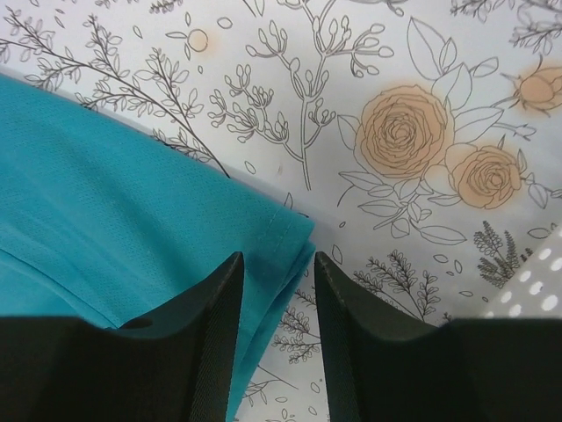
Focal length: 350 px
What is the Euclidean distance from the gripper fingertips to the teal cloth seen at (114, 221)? about 8.2 centimetres
